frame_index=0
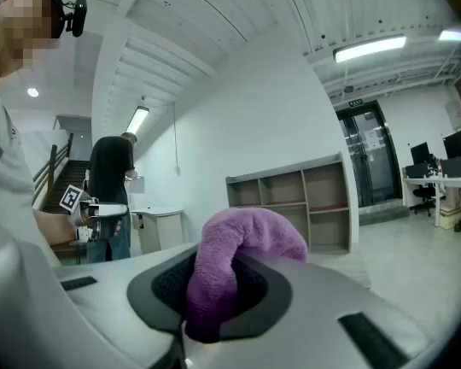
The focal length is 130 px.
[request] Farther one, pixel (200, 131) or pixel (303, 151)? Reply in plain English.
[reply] Of the two, pixel (200, 131) and pixel (303, 151), the farther is pixel (200, 131).
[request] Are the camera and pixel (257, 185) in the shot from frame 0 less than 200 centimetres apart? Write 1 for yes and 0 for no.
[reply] 1
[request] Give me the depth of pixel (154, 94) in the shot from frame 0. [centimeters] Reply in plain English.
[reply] Judging by eye, pixel (154, 94) in the shot from frame 0 is 155.9 centimetres from the camera.
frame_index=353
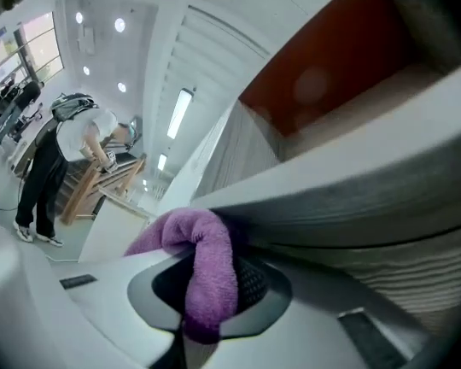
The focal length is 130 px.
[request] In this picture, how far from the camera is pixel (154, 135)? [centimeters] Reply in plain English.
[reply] Measured from the camera, pixel (154, 135) is 285.0 centimetres away.
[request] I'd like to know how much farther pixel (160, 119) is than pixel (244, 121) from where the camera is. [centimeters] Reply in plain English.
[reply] Along the optical axis, pixel (160, 119) is offset behind pixel (244, 121) by 212.6 centimetres.
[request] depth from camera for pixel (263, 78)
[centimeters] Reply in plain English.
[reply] The distance from the camera to pixel (263, 78) is 16.7 centimetres.
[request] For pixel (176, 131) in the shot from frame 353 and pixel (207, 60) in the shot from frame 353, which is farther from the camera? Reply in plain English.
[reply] Between pixel (176, 131) in the shot from frame 353 and pixel (207, 60) in the shot from frame 353, the object deeper in the scene is pixel (176, 131) in the shot from frame 353.
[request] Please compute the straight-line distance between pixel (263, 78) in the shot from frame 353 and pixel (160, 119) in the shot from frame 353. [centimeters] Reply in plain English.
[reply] The distance separating pixel (263, 78) in the shot from frame 353 and pixel (160, 119) in the shot from frame 353 is roughly 294.4 centimetres.
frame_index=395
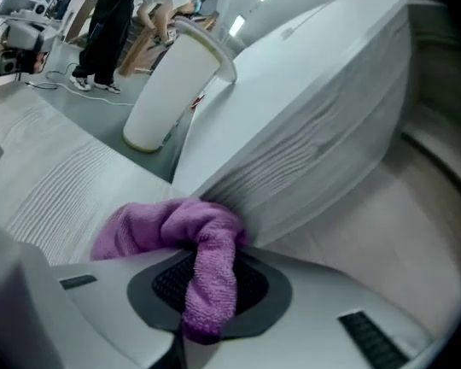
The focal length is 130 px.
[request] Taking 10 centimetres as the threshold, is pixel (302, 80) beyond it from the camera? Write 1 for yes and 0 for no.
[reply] 1
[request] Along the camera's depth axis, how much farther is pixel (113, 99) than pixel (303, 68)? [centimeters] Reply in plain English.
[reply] The range offset of pixel (113, 99) beyond pixel (303, 68) is 44.4 centimetres.
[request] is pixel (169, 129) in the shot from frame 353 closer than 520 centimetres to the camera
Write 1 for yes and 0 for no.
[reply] 1
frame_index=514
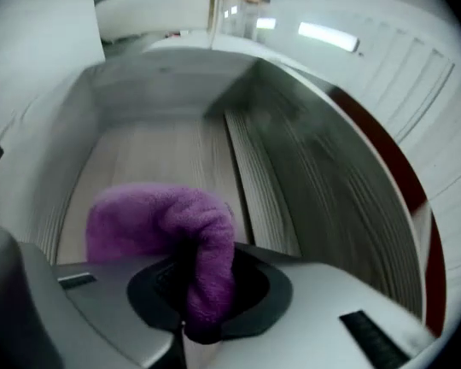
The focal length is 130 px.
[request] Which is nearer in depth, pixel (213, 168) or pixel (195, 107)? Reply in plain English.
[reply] Out of pixel (213, 168) and pixel (195, 107), closest to the camera is pixel (213, 168).
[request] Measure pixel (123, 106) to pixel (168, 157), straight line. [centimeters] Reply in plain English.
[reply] The Euclidean distance from pixel (123, 106) to pixel (168, 157) measures 17.4 centimetres.
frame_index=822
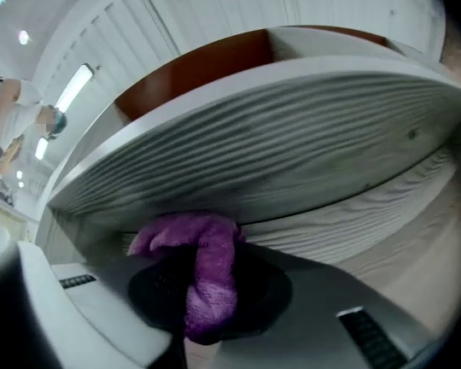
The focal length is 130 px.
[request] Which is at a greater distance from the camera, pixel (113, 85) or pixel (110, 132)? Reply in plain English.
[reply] Seen from the camera, of pixel (113, 85) and pixel (110, 132) the further one is pixel (113, 85).
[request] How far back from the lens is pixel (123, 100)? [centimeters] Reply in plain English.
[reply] The z-distance from the camera to pixel (123, 100) is 16.2 centimetres.
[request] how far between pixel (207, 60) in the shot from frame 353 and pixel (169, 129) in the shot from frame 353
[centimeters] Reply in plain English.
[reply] In the real scene, pixel (207, 60) in the shot from frame 353 and pixel (169, 129) in the shot from frame 353 are separated by 137.8 centimetres, point to point.
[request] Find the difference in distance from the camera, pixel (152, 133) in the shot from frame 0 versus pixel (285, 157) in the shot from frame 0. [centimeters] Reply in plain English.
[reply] Along the optical axis, pixel (152, 133) in the shot from frame 0 is offset behind pixel (285, 157) in the shot from frame 0 by 149.5 centimetres.
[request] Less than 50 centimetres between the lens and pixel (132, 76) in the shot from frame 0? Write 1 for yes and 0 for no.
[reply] 0
